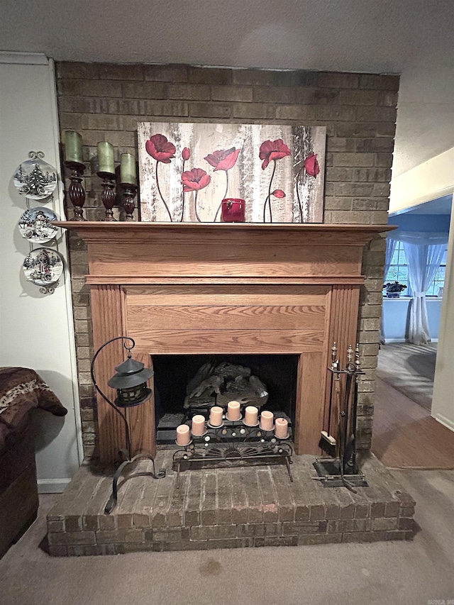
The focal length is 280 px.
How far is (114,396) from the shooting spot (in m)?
1.68

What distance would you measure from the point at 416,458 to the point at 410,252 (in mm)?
4325

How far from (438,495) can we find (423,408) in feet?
4.35

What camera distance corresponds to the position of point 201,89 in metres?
1.61

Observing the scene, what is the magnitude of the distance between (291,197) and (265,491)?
5.34ft

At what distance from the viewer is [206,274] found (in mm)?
1602

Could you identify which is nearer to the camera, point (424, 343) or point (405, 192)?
point (405, 192)

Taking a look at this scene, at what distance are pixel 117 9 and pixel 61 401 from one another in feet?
6.65

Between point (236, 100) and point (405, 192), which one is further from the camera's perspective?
point (405, 192)

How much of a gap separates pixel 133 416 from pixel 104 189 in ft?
4.33

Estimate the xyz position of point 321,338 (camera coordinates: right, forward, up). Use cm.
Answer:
(57, 170, -22)

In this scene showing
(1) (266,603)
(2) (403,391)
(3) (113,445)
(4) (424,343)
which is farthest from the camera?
(4) (424,343)

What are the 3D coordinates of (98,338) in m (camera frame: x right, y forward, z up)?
(-0.74, 1.62, -0.21)

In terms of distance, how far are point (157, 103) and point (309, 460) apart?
2.27 m

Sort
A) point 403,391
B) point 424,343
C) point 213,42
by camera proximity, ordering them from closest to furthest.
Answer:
point 213,42 → point 403,391 → point 424,343

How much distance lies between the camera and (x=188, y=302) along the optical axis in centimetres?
165

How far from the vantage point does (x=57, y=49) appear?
1.47 m

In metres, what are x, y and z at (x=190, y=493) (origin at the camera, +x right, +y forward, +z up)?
(-0.19, 1.49, -1.00)

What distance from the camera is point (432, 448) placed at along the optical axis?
7.27 feet

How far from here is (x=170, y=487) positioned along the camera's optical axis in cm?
153

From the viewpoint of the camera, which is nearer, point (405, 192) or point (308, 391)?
point (308, 391)

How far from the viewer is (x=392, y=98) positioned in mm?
1659

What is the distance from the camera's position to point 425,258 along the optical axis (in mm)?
5258
